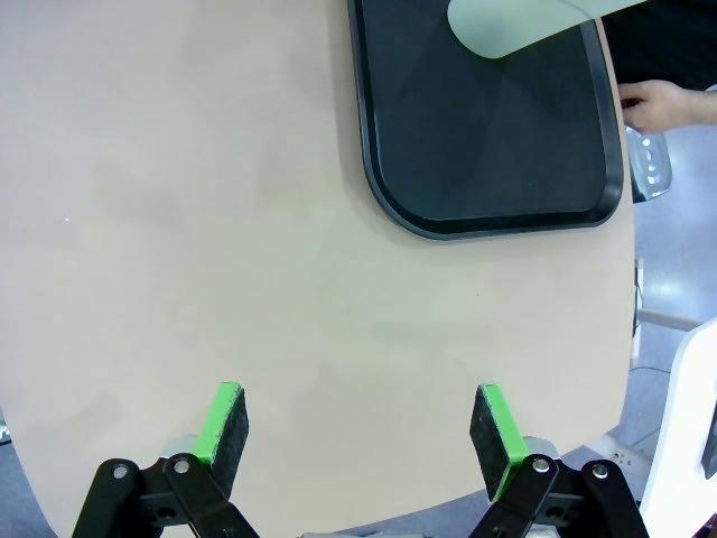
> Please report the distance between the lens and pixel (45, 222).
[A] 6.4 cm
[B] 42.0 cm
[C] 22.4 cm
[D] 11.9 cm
C
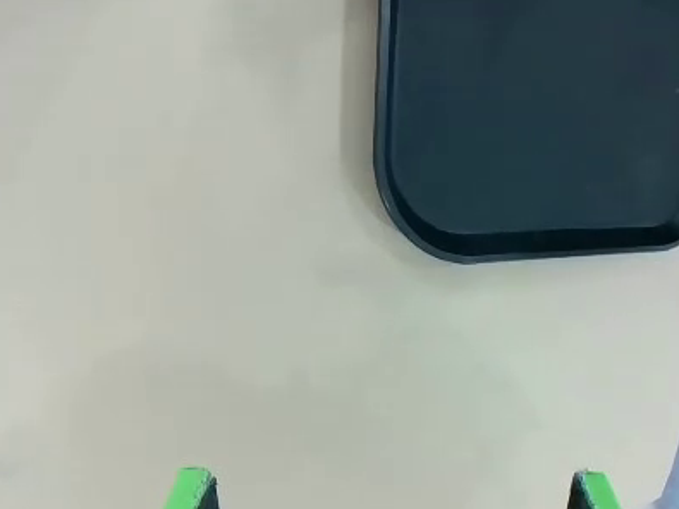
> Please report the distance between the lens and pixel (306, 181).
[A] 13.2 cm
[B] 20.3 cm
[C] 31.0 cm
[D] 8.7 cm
C
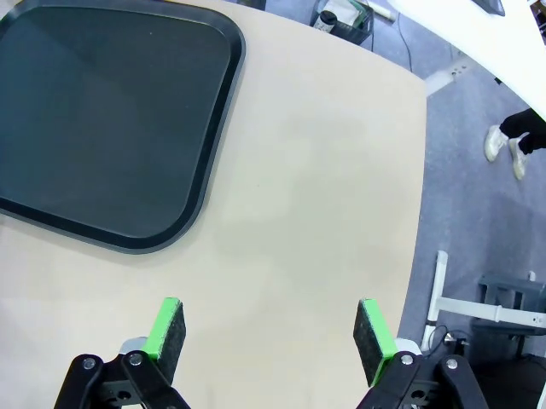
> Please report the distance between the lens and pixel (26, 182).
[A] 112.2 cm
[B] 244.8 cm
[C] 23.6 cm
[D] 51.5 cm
C
